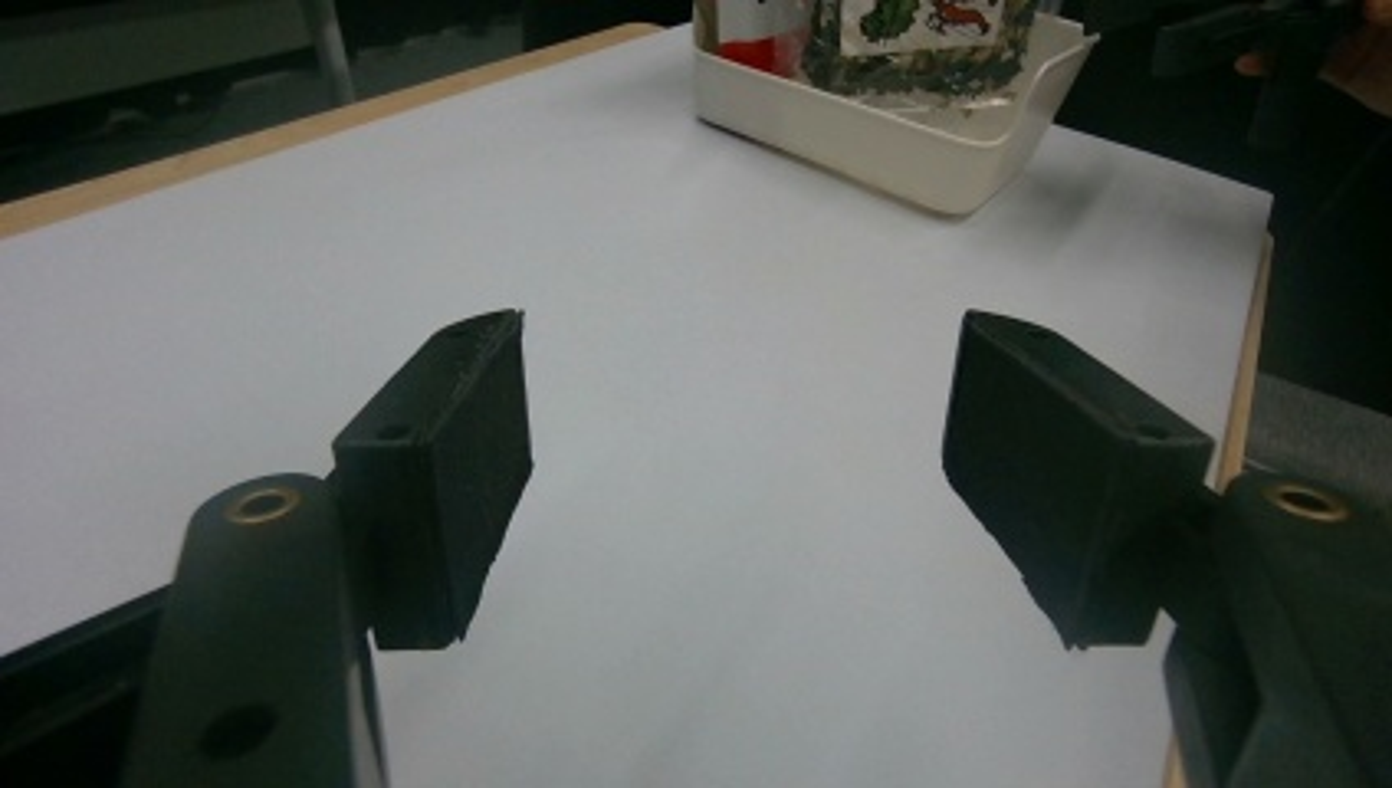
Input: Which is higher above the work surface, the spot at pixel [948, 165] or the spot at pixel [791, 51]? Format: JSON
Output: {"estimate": "spot at pixel [791, 51]"}
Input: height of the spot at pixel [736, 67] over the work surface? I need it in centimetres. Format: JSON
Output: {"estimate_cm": 5.0}
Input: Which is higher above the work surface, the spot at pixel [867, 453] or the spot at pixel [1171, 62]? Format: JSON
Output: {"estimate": "spot at pixel [1171, 62]"}
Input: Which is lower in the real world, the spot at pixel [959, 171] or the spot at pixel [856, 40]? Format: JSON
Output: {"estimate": "spot at pixel [959, 171]"}
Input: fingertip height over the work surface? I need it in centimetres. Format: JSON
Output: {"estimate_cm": 13.4}
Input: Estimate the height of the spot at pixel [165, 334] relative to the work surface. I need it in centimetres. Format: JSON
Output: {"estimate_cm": 0.0}
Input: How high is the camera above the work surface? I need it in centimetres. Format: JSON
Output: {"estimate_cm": 20.2}
